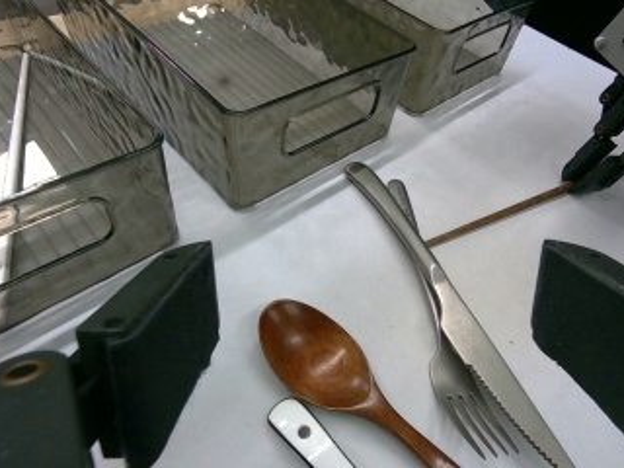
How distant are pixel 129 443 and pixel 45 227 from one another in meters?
0.225

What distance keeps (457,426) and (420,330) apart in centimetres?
5.3

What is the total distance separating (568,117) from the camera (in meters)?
0.392

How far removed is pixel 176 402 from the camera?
0.263 feet

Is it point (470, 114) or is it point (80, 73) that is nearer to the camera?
point (80, 73)

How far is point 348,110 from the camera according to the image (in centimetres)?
35.4

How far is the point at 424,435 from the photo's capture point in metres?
0.190

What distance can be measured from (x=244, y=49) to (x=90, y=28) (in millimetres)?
127

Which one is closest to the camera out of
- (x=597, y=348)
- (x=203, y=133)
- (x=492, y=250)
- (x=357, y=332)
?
(x=597, y=348)

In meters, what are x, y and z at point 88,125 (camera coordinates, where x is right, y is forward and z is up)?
(-0.156, 0.309, 0.076)

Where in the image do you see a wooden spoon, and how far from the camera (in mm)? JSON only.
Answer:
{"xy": [324, 361], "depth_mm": 204}

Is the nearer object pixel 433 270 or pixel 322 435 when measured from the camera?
pixel 322 435

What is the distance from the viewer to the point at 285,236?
0.270m

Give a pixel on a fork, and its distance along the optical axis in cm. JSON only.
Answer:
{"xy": [447, 371], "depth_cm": 21.9}

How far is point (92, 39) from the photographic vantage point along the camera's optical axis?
33.3 cm

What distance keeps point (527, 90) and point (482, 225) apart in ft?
0.690

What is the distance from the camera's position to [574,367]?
0.081 meters

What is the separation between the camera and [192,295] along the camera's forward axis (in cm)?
8.6

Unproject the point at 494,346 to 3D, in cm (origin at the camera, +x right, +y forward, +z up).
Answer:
(9.7, 21.7, -5.9)

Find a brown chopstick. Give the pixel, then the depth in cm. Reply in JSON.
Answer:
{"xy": [500, 213], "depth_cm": 29.9}
